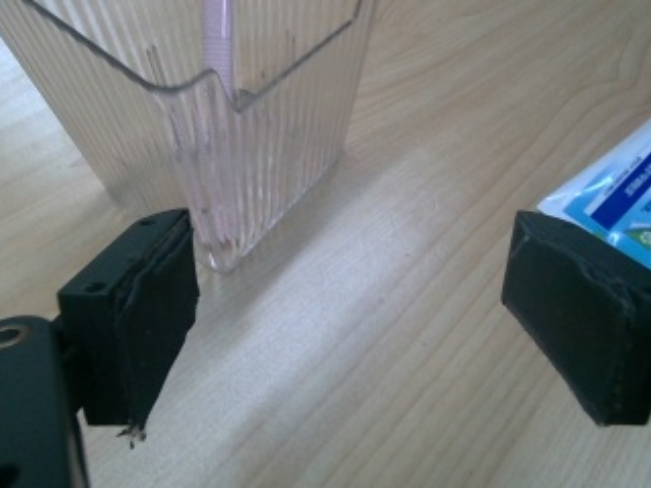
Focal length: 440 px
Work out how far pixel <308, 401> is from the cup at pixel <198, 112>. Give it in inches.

4.4

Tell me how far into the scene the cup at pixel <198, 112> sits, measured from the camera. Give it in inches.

4.8

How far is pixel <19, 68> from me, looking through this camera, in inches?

10.1

